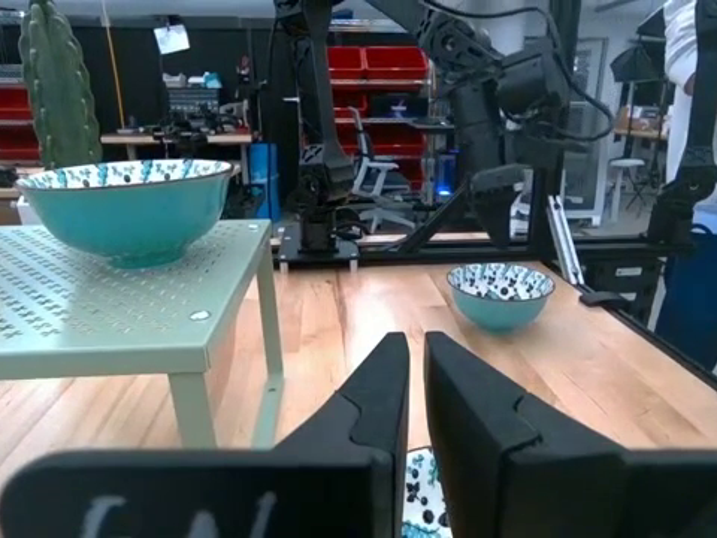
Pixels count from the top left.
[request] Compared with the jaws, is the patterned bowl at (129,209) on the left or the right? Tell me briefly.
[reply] Confirmed: left.
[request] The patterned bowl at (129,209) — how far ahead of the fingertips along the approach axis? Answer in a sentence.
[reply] That'd be 15.3 cm.
